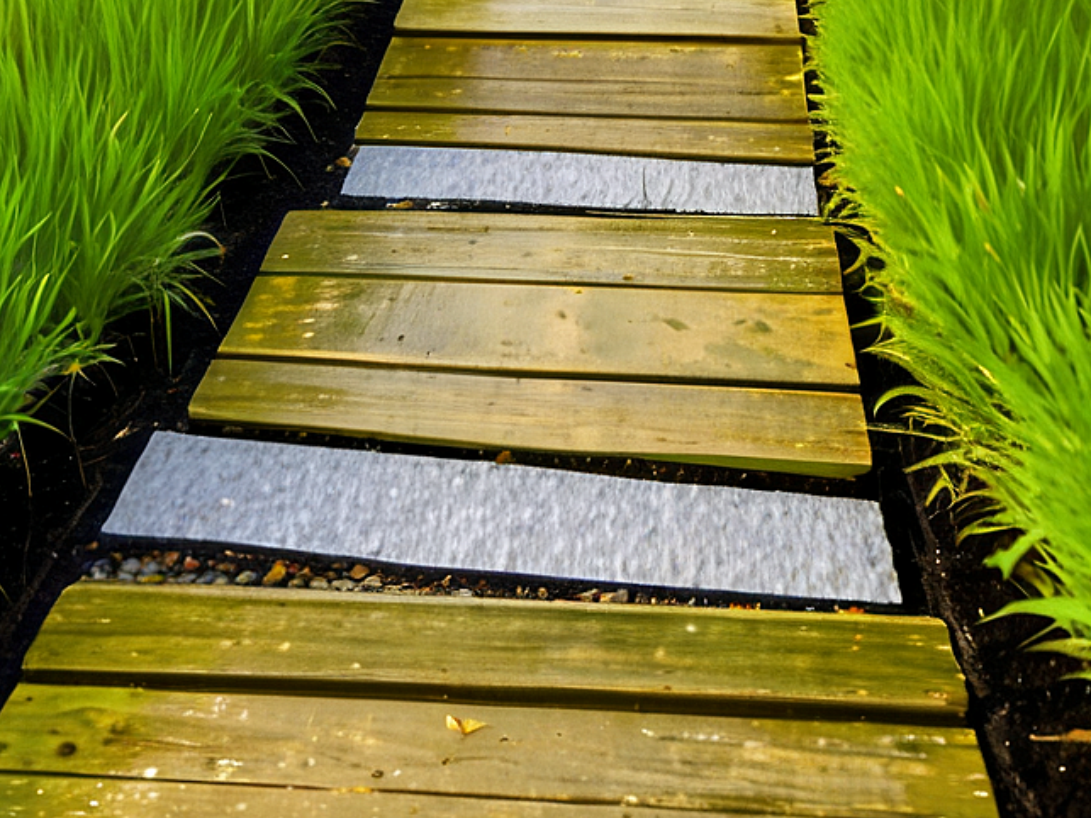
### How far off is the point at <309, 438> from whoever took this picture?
1.72m

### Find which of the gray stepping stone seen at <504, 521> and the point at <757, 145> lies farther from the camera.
the point at <757, 145>

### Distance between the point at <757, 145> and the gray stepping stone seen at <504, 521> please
0.86m

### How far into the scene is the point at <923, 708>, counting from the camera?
1.39m

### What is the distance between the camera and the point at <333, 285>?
1.94m

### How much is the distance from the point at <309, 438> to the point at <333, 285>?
0.28m

